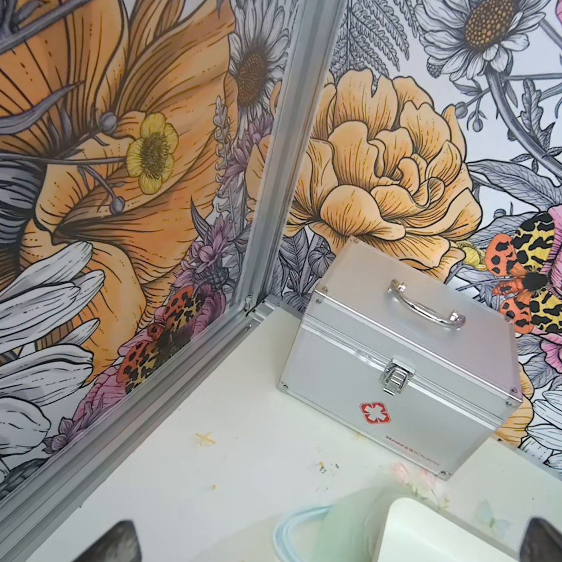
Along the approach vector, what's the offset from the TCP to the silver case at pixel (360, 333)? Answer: 31.9 centimeters.
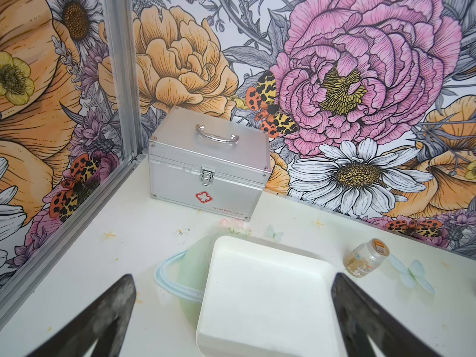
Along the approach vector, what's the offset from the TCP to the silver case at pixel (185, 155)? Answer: 31.2 centimeters.
